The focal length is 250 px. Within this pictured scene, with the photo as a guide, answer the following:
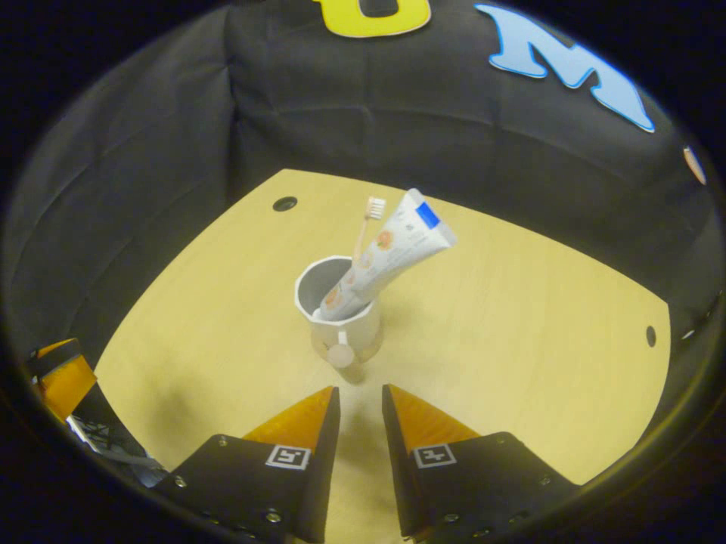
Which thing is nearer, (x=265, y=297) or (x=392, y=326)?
(x=392, y=326)

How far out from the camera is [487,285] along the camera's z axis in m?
0.34

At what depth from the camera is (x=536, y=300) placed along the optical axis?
12.22 inches

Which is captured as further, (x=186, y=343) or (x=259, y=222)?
(x=259, y=222)

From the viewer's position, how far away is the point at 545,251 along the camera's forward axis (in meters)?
0.37

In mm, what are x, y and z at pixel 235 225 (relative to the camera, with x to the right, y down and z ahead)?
(-282, -125, 498)

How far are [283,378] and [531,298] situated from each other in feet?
1.25

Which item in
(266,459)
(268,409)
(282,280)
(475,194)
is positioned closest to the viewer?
(266,459)

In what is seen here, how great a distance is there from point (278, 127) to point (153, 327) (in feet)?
2.42

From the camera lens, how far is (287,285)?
14.90 inches

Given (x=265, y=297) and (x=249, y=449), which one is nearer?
(x=249, y=449)

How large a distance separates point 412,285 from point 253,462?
32.4 cm

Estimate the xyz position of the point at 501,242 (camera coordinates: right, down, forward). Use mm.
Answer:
(243, -64, 391)

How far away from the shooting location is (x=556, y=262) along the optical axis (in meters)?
0.35

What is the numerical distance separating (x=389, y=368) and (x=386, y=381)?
0.02 metres

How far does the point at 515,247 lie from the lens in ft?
1.25

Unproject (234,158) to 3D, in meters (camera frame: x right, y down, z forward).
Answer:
(-0.516, -0.550, 0.831)

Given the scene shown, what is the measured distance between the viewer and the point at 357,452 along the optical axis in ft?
0.70

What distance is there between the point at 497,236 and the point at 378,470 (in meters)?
0.45

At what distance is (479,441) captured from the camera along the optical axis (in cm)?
6.7

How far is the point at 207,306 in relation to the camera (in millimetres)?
368

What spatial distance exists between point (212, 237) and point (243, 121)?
0.62 metres

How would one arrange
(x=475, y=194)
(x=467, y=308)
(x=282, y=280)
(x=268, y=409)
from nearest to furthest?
1. (x=268, y=409)
2. (x=467, y=308)
3. (x=282, y=280)
4. (x=475, y=194)
